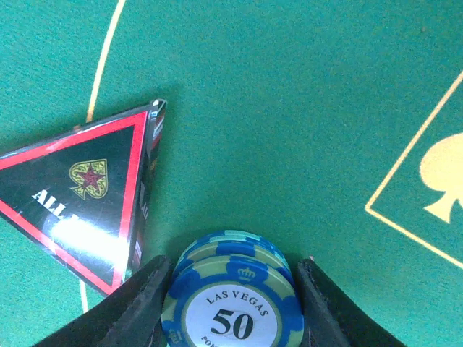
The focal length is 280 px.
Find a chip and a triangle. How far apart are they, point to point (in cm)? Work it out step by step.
Chip: at (227, 300), depth: about 7.6 cm
Triangle: at (73, 188), depth: about 8.3 cm
Difference in the image plane: about 5.4 cm
Depth difference = 8.3 - 7.6 = 0.7 cm
Straight-line distance = sqrt(difference in the image plane^2 + depth difference^2) = sqrt(5.4^2 + 0.7^2) = 5.4 cm
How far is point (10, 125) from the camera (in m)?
0.09
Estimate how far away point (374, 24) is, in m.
0.08
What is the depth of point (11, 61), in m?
0.09
